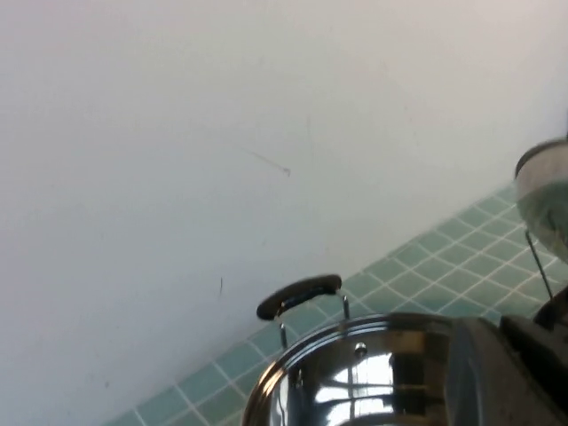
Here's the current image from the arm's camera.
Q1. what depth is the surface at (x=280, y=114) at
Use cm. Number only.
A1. 58.4

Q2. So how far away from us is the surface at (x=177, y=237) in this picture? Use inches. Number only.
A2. 21.6

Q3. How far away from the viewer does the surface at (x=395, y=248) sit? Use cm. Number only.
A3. 80.4

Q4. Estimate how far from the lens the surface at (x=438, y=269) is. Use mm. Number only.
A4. 769

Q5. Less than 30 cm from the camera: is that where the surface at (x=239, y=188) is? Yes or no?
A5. no

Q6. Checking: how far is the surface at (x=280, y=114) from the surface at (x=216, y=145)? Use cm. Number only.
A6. 8.6

